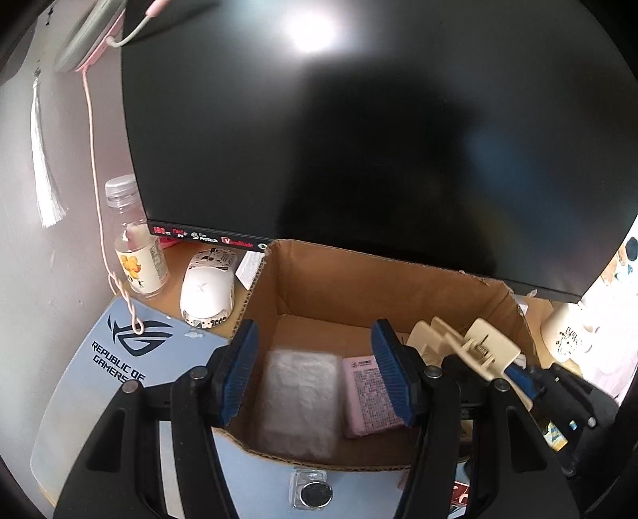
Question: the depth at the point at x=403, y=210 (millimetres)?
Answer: roughly 172 mm

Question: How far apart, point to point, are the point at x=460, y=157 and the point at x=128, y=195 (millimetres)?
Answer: roughly 279 mm

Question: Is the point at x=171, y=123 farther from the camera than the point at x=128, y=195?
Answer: no

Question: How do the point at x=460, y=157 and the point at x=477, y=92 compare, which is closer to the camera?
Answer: the point at x=477, y=92

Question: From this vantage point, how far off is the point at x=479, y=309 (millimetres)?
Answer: roughly 222 mm

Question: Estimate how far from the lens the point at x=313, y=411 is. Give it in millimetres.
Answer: roughly 171 mm

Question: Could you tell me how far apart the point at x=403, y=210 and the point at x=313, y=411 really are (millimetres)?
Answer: roughly 171 mm

